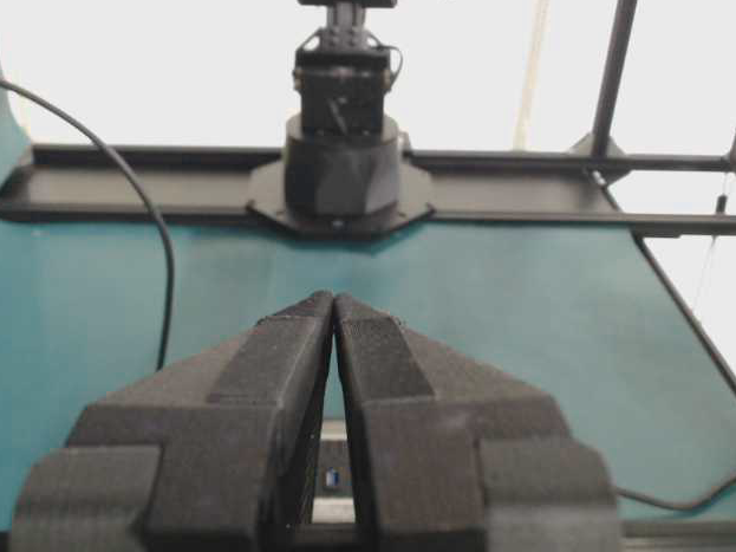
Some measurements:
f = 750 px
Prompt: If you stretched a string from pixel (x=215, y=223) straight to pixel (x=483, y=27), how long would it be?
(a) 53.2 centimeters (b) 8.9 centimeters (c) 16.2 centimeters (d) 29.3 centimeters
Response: a

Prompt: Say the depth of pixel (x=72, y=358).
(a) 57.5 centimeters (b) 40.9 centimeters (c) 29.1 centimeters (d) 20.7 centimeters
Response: a

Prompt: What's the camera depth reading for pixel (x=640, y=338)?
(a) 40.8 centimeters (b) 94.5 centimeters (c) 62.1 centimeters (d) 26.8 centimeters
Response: c

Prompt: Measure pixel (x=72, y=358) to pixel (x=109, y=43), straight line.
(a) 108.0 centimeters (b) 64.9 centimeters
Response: b

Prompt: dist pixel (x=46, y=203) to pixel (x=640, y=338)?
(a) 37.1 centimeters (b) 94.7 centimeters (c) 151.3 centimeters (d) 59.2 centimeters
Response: d

